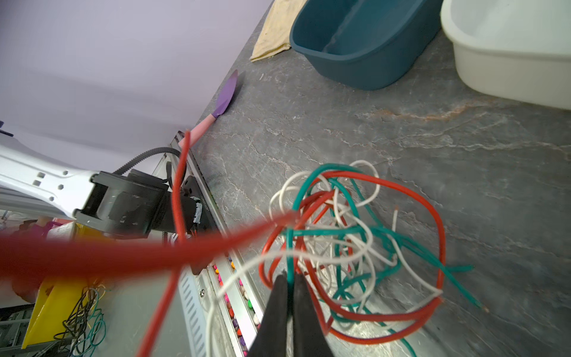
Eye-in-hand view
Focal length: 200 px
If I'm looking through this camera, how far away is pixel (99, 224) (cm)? roughly 25.2cm
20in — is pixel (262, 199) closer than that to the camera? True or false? true
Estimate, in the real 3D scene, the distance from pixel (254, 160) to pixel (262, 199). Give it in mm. roughly 72mm
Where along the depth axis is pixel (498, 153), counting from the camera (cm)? roughly 15.3cm
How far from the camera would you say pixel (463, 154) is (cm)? roughly 16.6cm
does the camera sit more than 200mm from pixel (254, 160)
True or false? true
